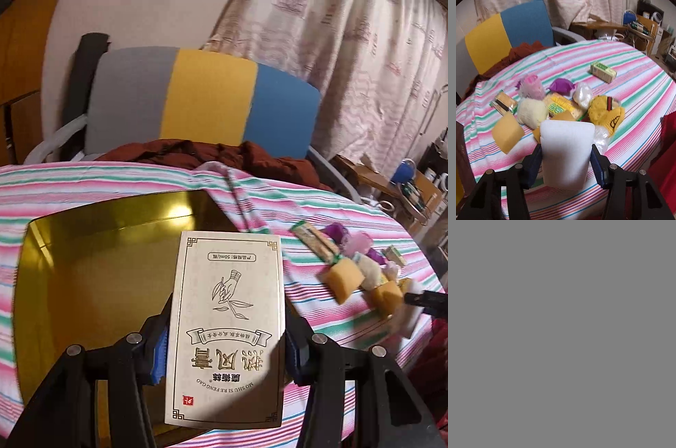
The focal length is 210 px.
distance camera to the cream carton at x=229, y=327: 3 inches
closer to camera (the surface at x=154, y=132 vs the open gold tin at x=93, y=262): the open gold tin at x=93, y=262
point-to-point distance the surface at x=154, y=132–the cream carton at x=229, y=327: 37 inches
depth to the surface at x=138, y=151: 24 inches
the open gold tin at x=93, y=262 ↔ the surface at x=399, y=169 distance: 85 inches
